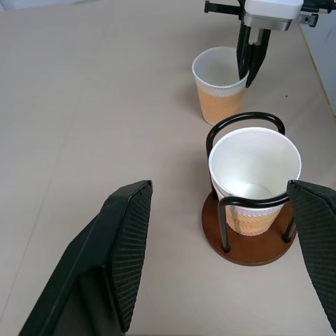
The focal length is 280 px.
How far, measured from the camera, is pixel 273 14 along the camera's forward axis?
22.2cm

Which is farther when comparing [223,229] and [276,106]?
[276,106]

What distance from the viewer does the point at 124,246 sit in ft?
0.233

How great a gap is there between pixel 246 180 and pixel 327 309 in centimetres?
22.0

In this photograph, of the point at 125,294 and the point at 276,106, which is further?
the point at 276,106

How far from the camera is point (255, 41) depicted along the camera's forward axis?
0.947ft

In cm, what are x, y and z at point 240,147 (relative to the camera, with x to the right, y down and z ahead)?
(6.7, -1.9, 25.0)

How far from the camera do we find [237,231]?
0.925 ft

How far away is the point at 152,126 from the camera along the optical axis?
406mm

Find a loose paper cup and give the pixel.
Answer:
(219, 84)

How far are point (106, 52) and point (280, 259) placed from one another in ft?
1.534

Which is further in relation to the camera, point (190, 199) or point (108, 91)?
point (108, 91)

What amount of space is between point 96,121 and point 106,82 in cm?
8.8

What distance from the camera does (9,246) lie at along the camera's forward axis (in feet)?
1.161

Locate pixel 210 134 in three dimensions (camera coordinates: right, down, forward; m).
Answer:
(0.037, -0.029, 0.237)

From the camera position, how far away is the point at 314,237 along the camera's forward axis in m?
0.080

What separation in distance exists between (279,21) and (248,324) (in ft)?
0.896

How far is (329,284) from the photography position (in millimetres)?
70
